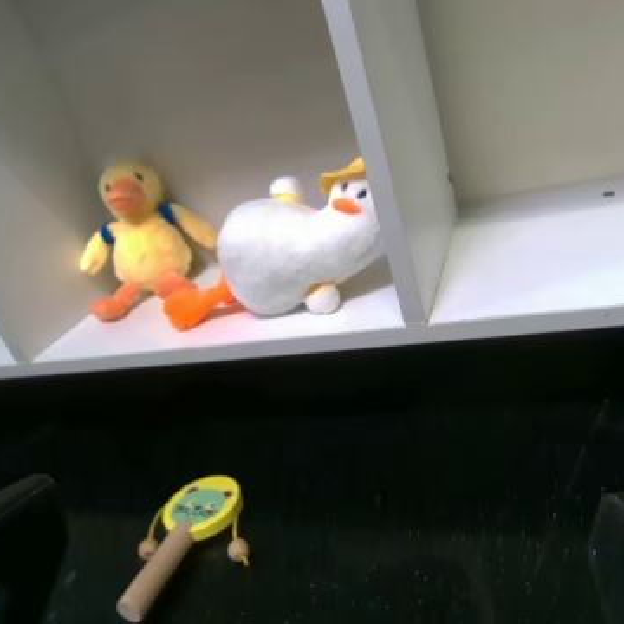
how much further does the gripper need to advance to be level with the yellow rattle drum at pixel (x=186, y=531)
15.6 cm
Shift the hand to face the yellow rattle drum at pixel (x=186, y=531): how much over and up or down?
left by 9.0 cm, down by 19.2 cm
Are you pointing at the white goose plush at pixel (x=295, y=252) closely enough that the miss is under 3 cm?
nope
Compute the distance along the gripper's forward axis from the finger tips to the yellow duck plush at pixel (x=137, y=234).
36.9 cm
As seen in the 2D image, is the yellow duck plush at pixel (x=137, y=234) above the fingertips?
yep
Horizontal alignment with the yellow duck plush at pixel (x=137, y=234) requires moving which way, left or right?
left
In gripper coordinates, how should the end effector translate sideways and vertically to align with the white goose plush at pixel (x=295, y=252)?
left by 2.9 cm, down by 5.7 cm
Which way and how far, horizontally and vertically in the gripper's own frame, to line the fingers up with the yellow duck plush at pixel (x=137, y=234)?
left by 17.0 cm, down by 8.8 cm
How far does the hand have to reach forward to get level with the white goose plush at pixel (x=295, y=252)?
25.4 cm
